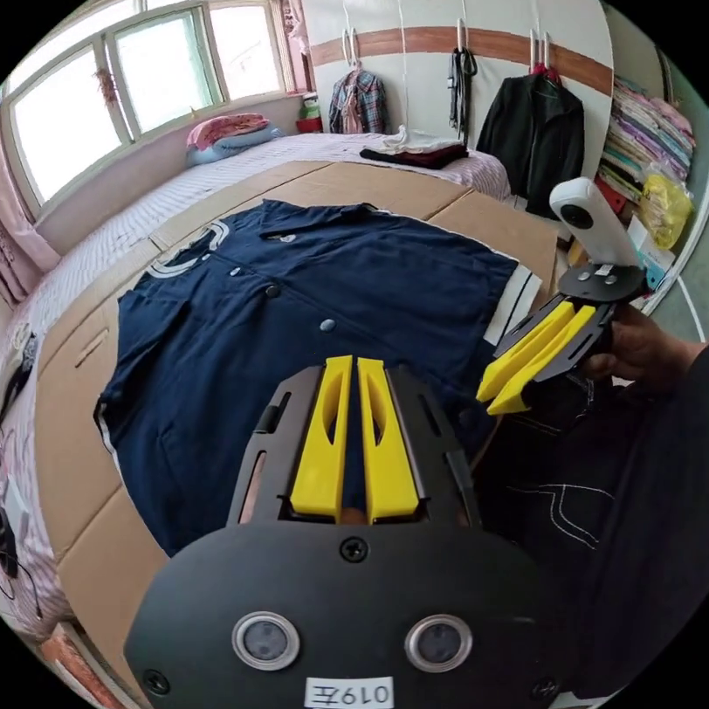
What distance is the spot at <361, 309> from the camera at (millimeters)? 369 mm
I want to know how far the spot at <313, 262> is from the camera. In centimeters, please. 44.5 cm
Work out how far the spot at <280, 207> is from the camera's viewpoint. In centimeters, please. 61.5 cm
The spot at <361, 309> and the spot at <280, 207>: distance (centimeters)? 48.3 cm
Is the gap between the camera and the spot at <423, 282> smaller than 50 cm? Yes
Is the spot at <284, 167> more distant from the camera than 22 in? Yes
